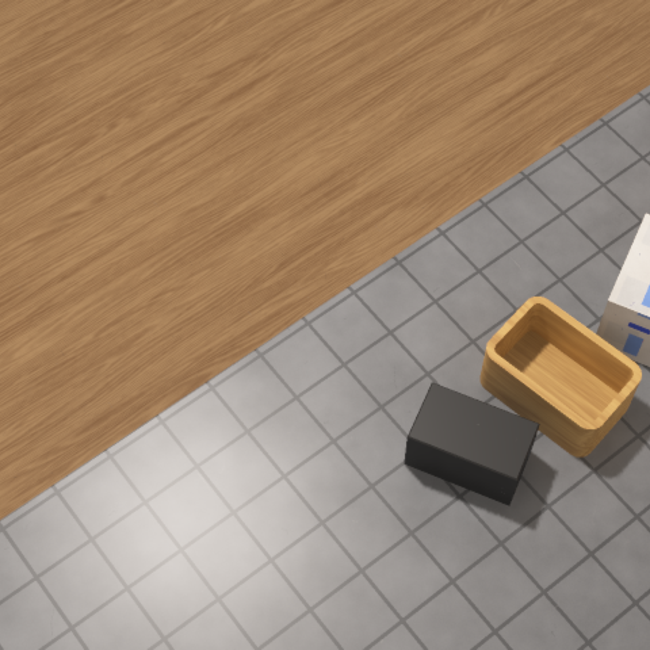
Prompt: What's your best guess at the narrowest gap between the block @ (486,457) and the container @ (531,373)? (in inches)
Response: 0.7

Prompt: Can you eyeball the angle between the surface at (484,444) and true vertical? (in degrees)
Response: 90

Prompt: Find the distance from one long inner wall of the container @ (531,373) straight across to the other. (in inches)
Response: 2.4

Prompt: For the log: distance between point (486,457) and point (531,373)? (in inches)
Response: 4.7

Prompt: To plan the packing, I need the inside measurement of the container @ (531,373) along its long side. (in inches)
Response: 3.9

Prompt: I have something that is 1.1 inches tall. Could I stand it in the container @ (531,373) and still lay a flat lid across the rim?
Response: yes

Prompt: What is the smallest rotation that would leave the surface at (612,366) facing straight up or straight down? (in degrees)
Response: 90

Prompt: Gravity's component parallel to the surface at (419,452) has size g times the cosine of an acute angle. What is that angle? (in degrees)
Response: 0

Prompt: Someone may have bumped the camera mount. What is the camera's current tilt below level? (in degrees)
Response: 61

